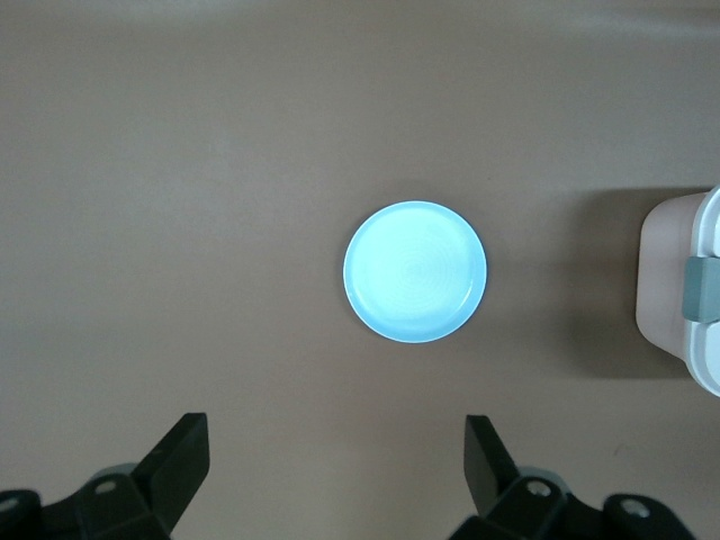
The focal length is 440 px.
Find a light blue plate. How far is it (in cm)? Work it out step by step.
Location: (416, 264)
Edge pixels: (343, 272), (486, 272)
Size in pixels = 486 - 343 = 143 px
Physical size: about 18.6 cm
Depth = focal length * physical size / size in pixels = 440 * 18.6 / 143 = 57.2 cm
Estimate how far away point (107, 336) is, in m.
0.603
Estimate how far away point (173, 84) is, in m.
0.564
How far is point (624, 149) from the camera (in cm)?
56.3
